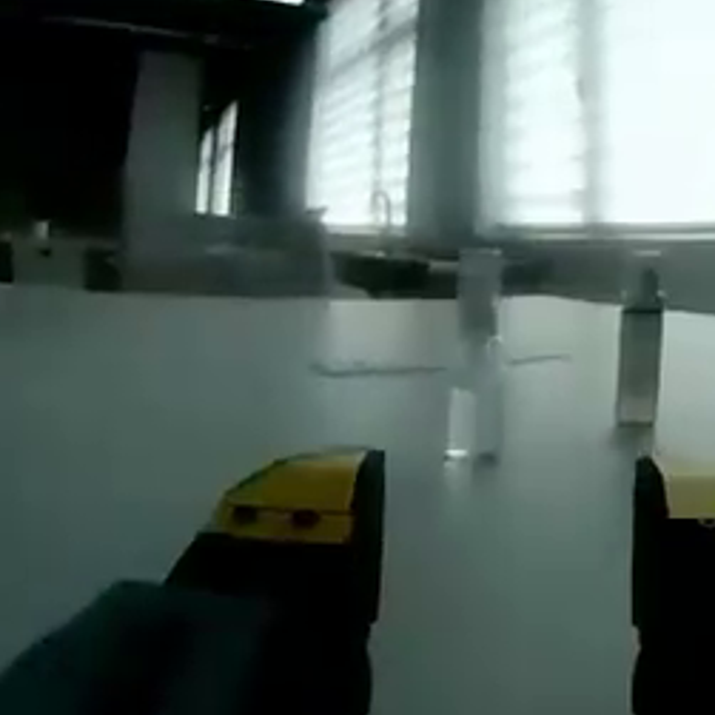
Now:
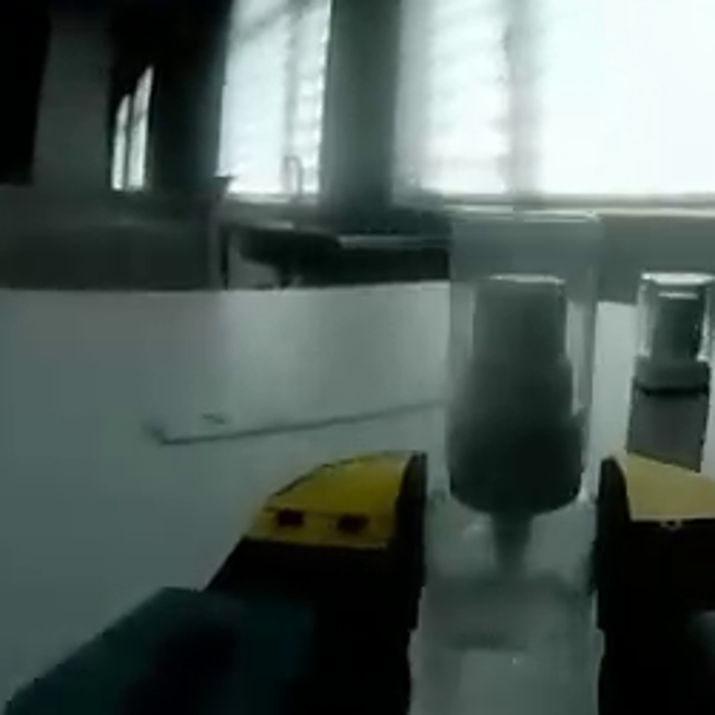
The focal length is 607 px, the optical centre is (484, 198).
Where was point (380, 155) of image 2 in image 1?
[462, 190]
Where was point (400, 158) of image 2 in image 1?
[481, 192]
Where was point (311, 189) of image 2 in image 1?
[399, 221]
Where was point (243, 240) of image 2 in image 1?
[339, 266]
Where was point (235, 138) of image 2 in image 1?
[322, 173]
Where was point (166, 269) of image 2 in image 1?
[283, 283]
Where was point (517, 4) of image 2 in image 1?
[583, 52]
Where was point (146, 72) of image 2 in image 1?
[230, 110]
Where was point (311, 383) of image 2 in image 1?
[422, 351]
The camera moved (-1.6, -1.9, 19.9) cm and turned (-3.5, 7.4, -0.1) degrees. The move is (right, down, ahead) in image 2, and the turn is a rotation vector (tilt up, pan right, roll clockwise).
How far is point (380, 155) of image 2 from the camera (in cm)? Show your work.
In image 1: (462, 190)
Lens distortion: small
With the camera's turn undone = (462, 190) rotated by (3.5, -7.4, 0.1) degrees = (383, 152)
Disparity in x = 383 − 380 = 3 px, too small to triangulate
Depth ≈ 243.4 cm
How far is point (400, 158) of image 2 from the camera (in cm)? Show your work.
In image 1: (481, 192)
Lens distortion: small
With the camera's turn undone = (481, 192) rotated by (3.5, -7.4, 0.1) degrees = (402, 154)
Disparity in y = 154 − 158 = -4 px, too small to triangulate
Depth ≈ 232.9 cm
